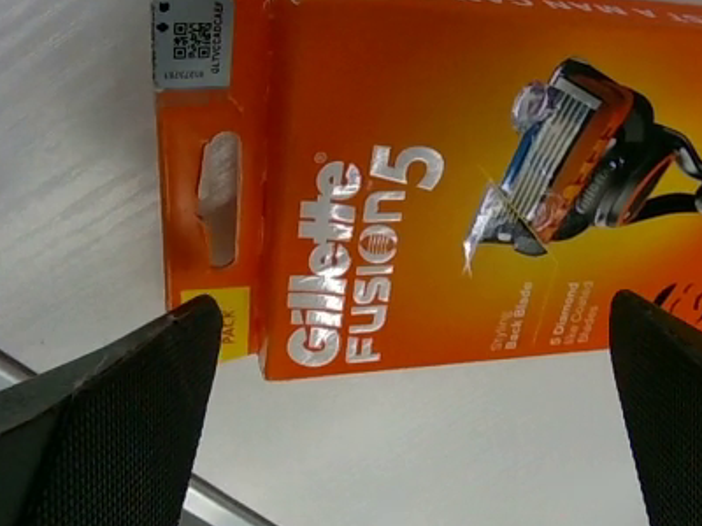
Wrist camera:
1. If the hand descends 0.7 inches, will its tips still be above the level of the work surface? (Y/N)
Y.
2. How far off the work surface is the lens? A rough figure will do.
About 6 inches.
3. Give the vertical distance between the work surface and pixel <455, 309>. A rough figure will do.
About 1 inch.
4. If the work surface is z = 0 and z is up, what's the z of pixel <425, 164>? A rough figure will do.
About 1 inch.
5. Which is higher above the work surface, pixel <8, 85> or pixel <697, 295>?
Pixel <697, 295>.
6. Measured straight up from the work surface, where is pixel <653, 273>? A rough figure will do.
About 1 inch.
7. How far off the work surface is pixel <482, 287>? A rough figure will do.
About 1 inch.
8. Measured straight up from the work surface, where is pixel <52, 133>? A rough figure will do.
About 0 inches.
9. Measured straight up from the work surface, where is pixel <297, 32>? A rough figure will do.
About 1 inch.
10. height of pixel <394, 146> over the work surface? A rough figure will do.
About 1 inch.
